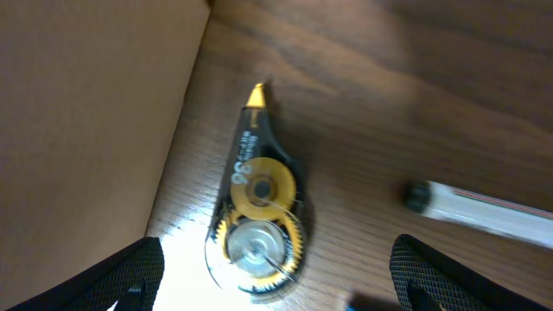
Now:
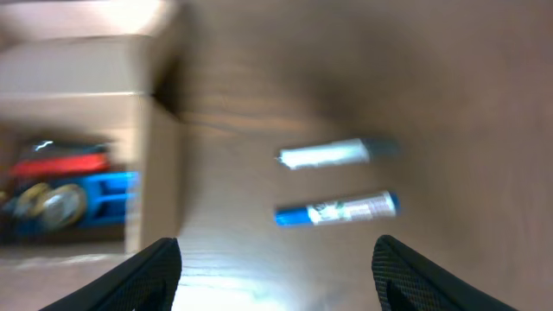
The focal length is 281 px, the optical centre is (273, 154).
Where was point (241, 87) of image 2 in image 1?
out of view
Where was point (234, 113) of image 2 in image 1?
[340, 36]
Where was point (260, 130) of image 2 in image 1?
[386, 99]
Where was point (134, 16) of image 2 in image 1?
out of view
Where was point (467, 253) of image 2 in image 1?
out of view
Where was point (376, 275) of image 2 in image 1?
on the gripper
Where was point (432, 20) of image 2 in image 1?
out of view
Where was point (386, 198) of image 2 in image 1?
out of view
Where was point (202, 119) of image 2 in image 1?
[261, 24]
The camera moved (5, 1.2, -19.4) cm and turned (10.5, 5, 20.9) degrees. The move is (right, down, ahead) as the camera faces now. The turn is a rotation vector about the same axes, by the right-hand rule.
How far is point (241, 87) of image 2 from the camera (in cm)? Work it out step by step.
Same point in image 1: out of view, so can't triangulate
Depth by eye ≈ 34.7 cm
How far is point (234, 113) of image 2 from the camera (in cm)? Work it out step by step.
Same point in image 1: (340, 36)
Lens distortion: small
Without the rotation = (340, 36) rotated by (-10.5, -5, -20.9) degrees = (278, 82)
Shift in x = 278 - 234 = 44 px
Pixels from centre = 278 - 273 = 5 px
Depth = (focal length * move right - pixels from centre * move ahead) / shift = (281 * 5 - 5 * (-19.4)) / 44 = (1405 - (-97)) / 44 = 1502 / 44 = 34.1 cm
